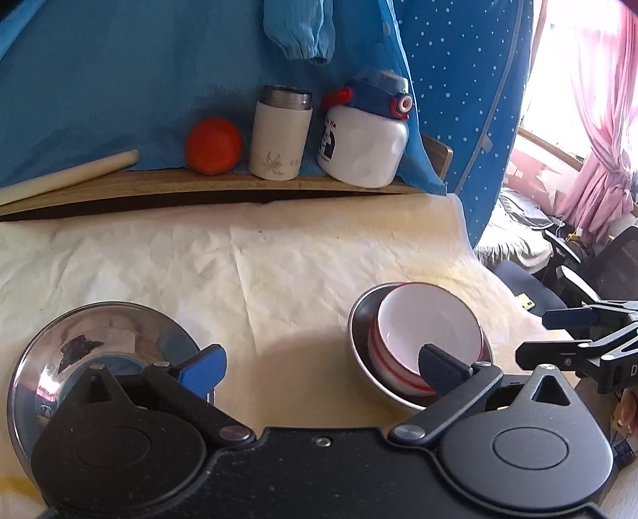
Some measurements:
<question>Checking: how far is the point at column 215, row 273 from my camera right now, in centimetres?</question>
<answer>It's 29.5 cm away.</answer>
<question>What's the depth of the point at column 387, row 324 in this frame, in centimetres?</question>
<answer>About 21.0 cm.</answer>
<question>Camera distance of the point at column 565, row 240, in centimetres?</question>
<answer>That's 156.7 cm.</answer>
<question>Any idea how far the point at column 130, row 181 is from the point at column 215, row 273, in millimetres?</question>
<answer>About 161 mm.</answer>
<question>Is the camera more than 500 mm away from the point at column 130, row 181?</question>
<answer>no</answer>
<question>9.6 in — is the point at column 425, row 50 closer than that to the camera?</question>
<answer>no</answer>
